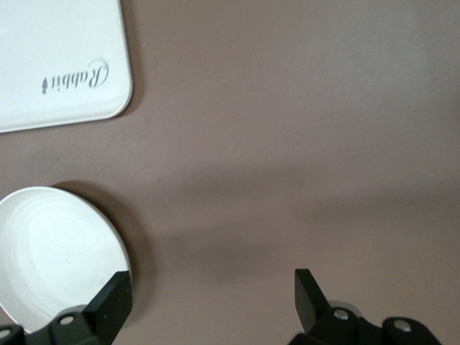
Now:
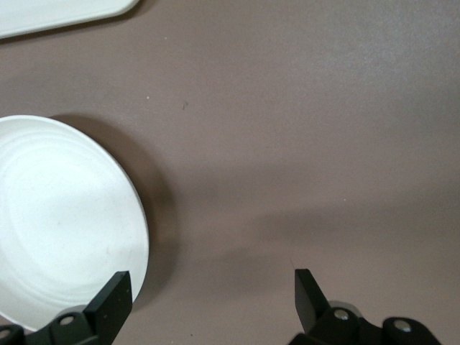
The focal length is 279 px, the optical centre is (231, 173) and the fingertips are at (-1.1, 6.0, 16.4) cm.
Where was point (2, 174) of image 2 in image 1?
[24, 226]
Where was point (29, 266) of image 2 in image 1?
[43, 291]
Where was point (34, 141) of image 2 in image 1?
[42, 203]
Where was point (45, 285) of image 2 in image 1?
[55, 306]
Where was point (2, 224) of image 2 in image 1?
[25, 260]
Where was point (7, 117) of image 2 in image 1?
[19, 190]
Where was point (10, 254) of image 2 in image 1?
[30, 282]
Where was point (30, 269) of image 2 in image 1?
[44, 293]
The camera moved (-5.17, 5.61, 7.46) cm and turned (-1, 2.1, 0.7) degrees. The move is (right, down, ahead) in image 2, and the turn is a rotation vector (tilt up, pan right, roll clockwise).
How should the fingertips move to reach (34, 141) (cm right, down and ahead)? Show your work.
Match in image 1: (42, 203)
Lens distortion: small
Corrected for the turn = (42, 203) rotated by (1, -2.1, -0.7) degrees = (27, 201)
Disparity in y = 201 - 141 = 60 px
Pixels from centre = 201 - 173 = 28 px
Depth = (focal length · move down - pixels from centre · move ahead) / disparity = (279 · 5.61 - 28 · 7.46) / 60 = (1565.19 - 208.88) / 60 = 1356.31 / 60 = 22.6 cm
Right of the camera ≈ -16.1 cm
Down from the camera ≈ -2.6 cm
From the fingertips = (right, down, depth) - fingertips = (-16.1, -2.6, 22.6) - (-1.1, 6.0, 16.4) = (-15.0, -8.6, 6.2) cm
Between the fingers? no
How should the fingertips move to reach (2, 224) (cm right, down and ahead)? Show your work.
Match in image 1: (25, 260)
Lens distortion: small
Corrected for the turn = (25, 260) rotated by (1, -2.1, -0.7) degrees = (11, 260)
Disparity in y = 260 - 224 = 36 px
Pixels from centre = 260 - 173 = 87 px
Depth = (focal length · move down - pixels from centre · move ahead) / disparity = (279 · 5.61 - 87 · 7.46) / 36 = (1565.19 - 649.02) / 36 = 916.17 / 36 = 25.4 cm
Right of the camera ≈ -21.1 cm
Down from the camera ≈ 4.7 cm
From the fingertips = (right, down, depth) - fingertips = (-21.1, 4.7, 25.4) - (-1.1, 6.0, 16.4) = (-20.0, -1.3, 9.0) cm
Between the fingers? no
